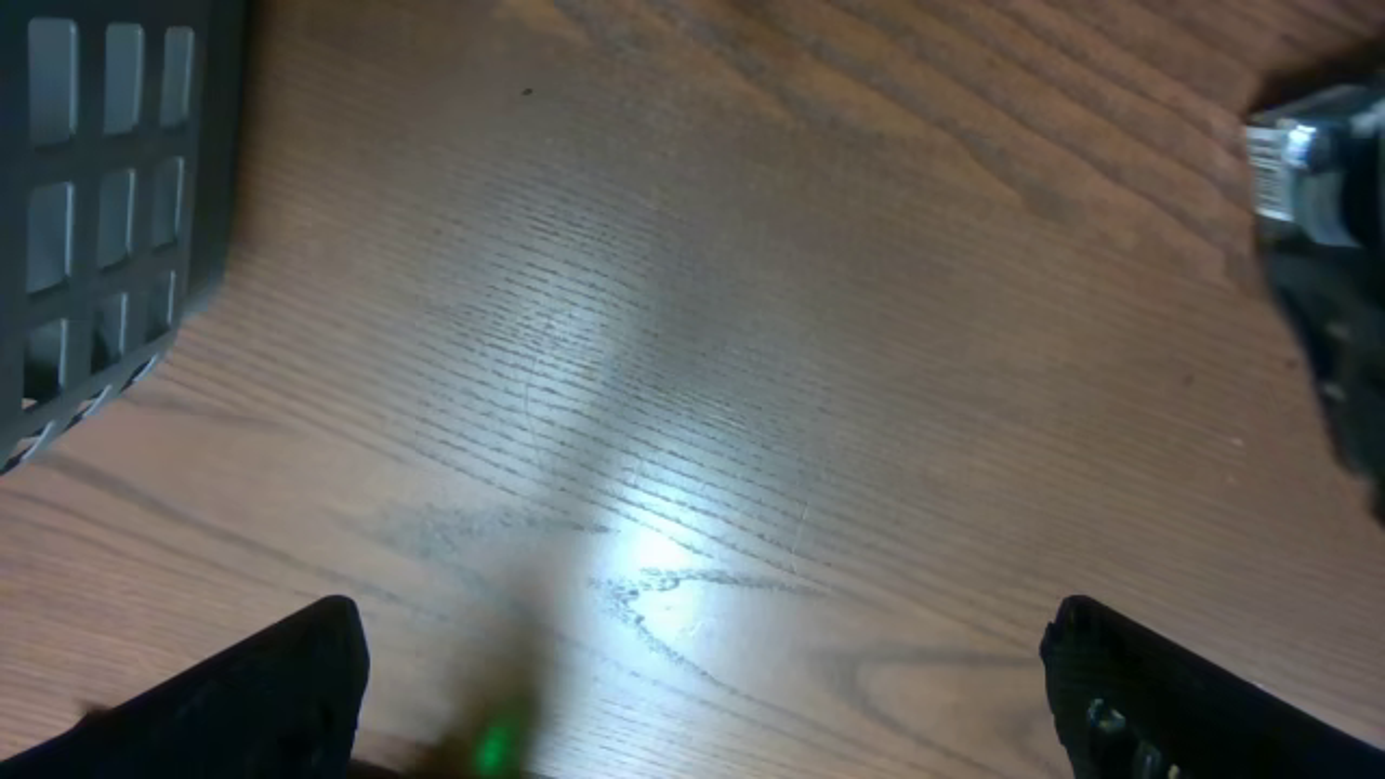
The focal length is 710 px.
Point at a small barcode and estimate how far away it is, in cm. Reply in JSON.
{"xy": [1262, 139], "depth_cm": 23.9}
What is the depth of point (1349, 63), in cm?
23.1
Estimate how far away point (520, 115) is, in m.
0.245
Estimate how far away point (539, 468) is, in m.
0.298
